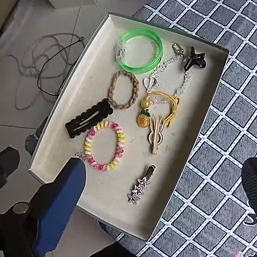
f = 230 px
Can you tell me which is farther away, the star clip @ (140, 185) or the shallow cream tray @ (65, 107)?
The shallow cream tray.
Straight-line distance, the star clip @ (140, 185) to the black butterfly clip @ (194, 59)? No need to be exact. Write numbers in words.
Twenty centimetres.
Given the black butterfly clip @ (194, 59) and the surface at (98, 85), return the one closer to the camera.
The black butterfly clip @ (194, 59).
